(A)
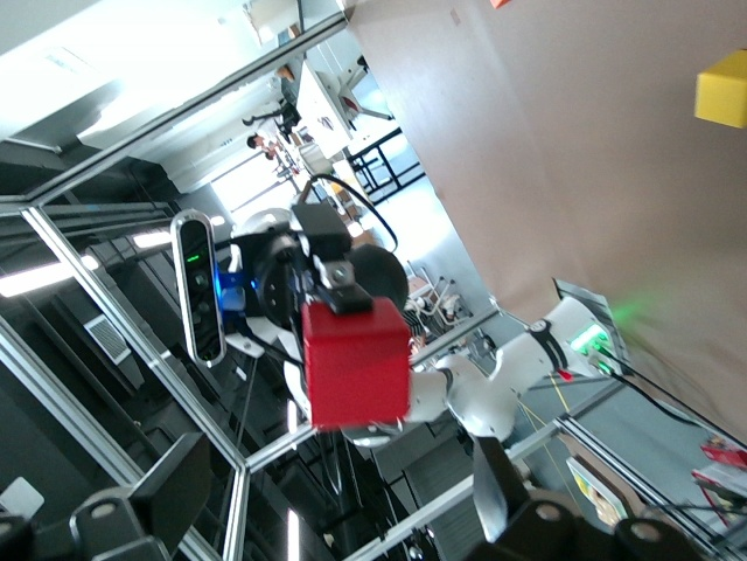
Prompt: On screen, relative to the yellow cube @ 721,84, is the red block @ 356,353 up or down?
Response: Down.

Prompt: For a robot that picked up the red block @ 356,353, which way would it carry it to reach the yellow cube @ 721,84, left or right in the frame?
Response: Right.

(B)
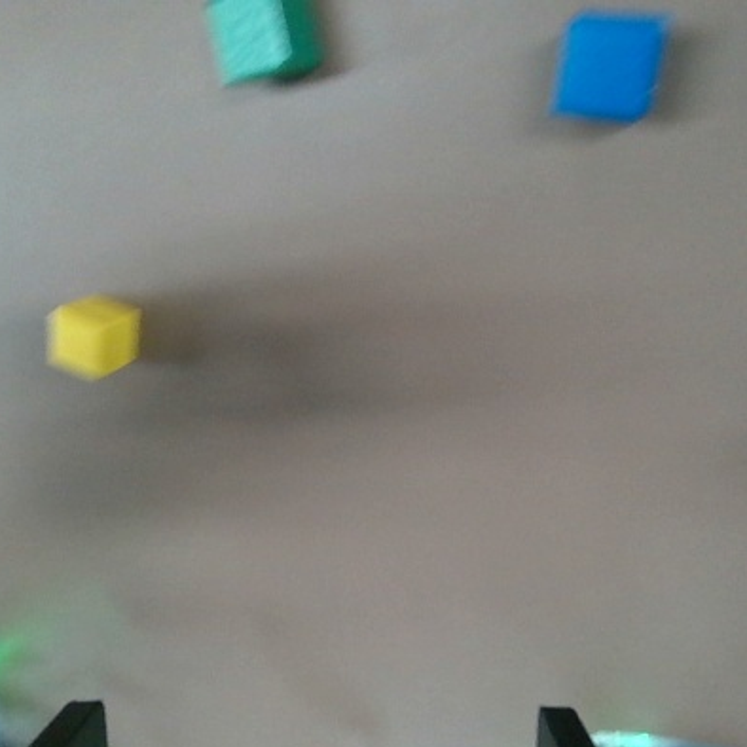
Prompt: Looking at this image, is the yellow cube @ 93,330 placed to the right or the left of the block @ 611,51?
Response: Left.

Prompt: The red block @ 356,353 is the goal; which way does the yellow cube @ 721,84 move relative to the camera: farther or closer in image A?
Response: Closer.

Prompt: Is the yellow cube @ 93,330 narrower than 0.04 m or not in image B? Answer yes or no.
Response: No.

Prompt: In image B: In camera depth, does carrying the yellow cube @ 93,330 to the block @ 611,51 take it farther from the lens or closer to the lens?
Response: Closer.

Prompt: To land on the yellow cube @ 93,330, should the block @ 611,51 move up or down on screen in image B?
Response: Down.

